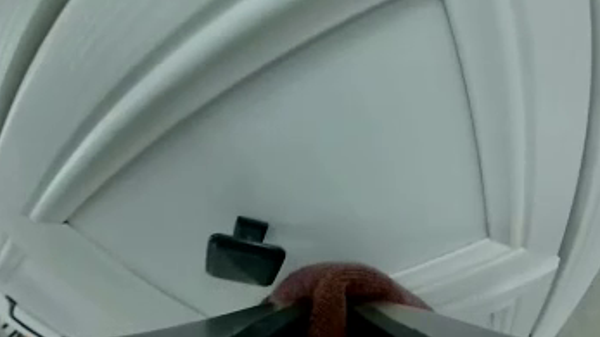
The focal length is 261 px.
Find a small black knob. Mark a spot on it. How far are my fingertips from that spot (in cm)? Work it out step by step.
Where the fingertips would meet: pixel (308, 295), depth ≈ 10.7 cm
Small black knob: pixel (242, 251), depth ≈ 10.5 cm
Ahead = object depth - fingertip depth = 10.5 - 10.7 = -0.2 cm
Right of the fingertips ≈ -2.7 cm
Down from the fingertips ≈ -2.0 cm
Total distance = sqrt(ahead^2 + right^2 + down^2) = sqrt((-0.2)^2 + (-2.7)^2 + (-2.0)^2) = 3.4 cm
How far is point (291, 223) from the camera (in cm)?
10.3
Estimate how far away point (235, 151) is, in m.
0.082
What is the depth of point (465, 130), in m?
0.082
